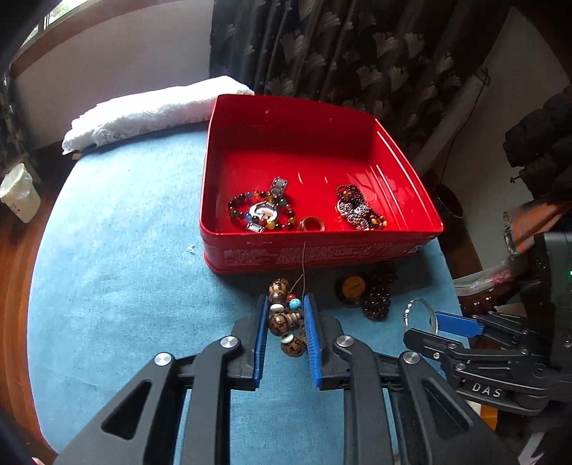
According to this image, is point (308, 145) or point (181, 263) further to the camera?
point (308, 145)

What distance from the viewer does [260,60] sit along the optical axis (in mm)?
592

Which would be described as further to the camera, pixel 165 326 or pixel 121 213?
pixel 121 213

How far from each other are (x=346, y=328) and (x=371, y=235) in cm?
9.1

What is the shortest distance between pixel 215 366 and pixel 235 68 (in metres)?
0.96

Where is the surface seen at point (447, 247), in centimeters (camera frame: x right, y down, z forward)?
(96.6, 2.7, 105.3)

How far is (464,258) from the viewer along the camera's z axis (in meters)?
0.94

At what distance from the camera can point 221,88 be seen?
296mm

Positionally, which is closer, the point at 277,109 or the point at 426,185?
the point at 277,109

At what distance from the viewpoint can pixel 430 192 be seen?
91.2 centimetres

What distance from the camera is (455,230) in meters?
1.00

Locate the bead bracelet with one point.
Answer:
[286,322]

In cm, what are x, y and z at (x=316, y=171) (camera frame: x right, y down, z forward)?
(4.3, -9.9, 29.3)

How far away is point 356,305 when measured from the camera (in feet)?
0.68

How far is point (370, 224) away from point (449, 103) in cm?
107.3

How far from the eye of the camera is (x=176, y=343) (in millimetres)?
155

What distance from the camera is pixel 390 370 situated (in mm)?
64

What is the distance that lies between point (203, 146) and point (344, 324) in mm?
286
